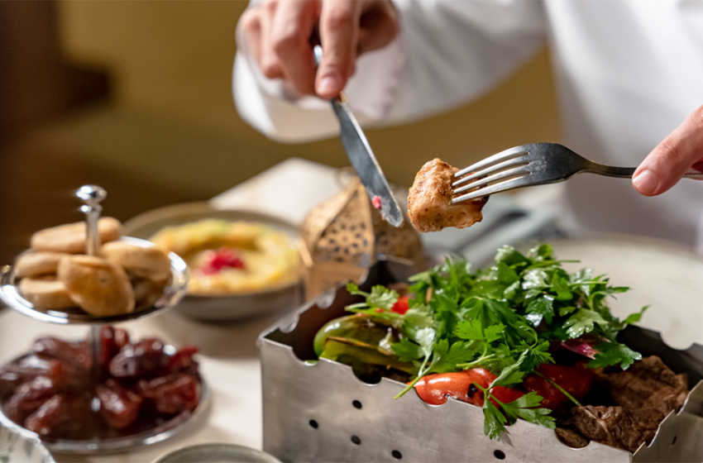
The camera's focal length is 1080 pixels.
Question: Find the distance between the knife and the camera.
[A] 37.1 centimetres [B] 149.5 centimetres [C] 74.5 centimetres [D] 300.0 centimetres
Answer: C

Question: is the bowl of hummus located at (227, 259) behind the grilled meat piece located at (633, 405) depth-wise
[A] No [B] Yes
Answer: B

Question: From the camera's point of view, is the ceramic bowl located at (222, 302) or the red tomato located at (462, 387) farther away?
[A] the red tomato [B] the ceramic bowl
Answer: B

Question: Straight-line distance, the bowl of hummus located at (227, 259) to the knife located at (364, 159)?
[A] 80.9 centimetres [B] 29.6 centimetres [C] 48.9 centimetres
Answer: B

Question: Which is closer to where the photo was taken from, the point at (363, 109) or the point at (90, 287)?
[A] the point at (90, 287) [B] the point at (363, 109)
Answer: A

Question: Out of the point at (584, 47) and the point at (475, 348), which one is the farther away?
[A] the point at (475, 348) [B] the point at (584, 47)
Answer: B

